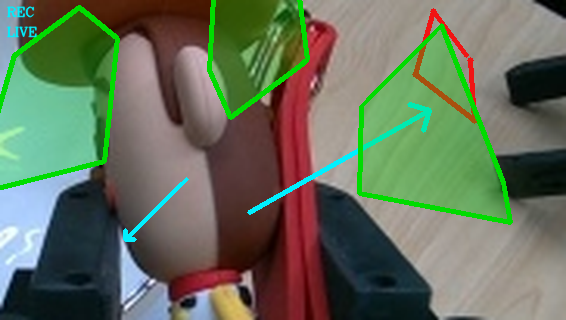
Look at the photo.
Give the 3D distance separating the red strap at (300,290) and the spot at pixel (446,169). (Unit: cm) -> 29.6 cm
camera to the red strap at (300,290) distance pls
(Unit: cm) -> 8.6 cm
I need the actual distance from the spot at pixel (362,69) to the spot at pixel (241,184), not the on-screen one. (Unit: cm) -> 32.2 cm
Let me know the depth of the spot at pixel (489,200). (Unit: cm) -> 36.6 cm
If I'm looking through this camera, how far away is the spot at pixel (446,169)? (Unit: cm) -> 37.1 cm
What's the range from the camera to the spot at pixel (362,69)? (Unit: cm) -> 40.4 cm
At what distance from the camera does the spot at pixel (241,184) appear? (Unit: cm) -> 9.0 cm
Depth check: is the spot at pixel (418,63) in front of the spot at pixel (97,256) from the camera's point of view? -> no
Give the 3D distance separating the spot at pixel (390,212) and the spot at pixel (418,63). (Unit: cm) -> 12.1 cm
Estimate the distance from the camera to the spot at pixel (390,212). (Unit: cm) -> 33.9 cm
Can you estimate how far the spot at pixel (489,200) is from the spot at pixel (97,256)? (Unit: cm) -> 31.2 cm
